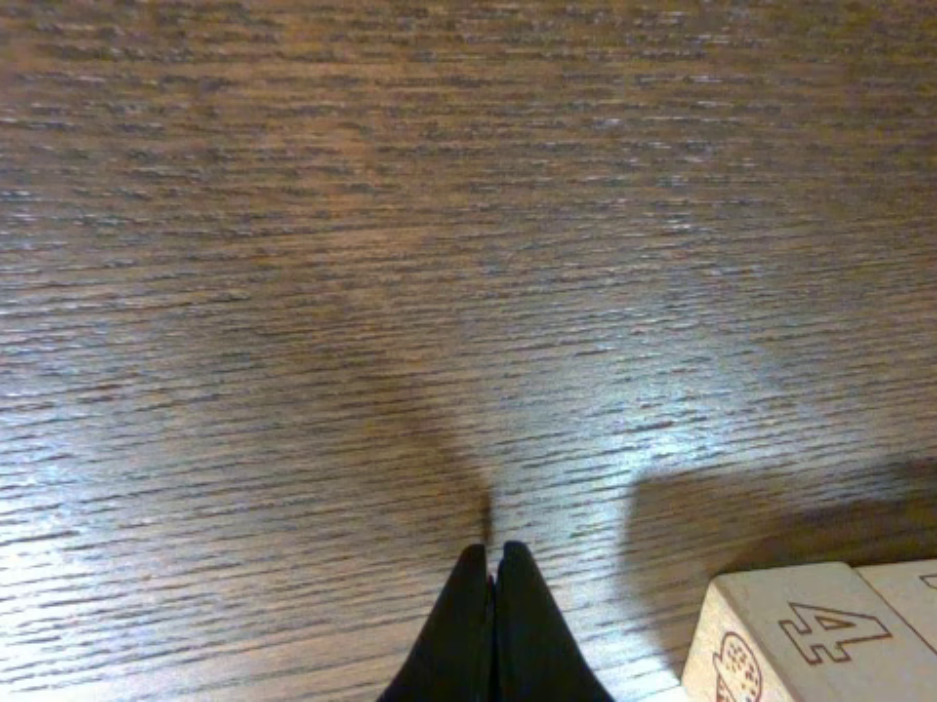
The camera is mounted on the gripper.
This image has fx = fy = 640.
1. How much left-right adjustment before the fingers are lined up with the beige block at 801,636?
Just about 49 mm right.
